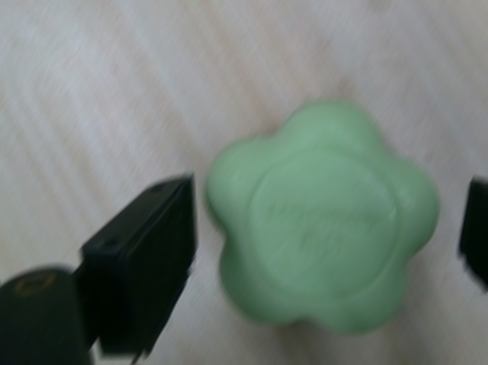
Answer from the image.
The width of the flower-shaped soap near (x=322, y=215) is 6.2 cm.
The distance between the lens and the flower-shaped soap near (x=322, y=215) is 9.0 cm.
